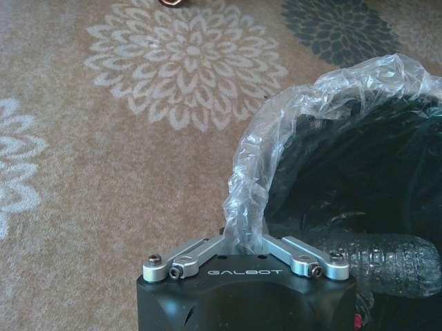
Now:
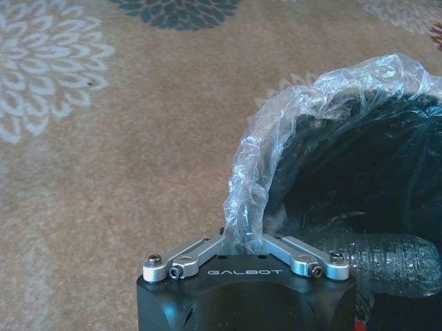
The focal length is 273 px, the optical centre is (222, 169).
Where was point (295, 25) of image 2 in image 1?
out of view
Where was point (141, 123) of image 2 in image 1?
hidden
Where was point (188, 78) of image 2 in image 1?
hidden
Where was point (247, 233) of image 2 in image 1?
moved
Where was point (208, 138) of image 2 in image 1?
hidden
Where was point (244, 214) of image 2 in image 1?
moved
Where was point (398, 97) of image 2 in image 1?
moved
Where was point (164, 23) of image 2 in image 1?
[330, 58]
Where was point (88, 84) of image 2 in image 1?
[263, 97]
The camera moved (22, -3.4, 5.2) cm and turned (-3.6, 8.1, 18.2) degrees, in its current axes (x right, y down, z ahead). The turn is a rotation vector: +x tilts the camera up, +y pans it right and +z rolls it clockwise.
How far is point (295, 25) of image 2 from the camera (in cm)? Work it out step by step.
In image 1: out of view, so can't triangulate
Depth ~ 77.4 cm
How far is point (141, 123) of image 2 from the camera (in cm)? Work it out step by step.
In image 1: hidden, so can't triangulate
Depth ~ 53.3 cm
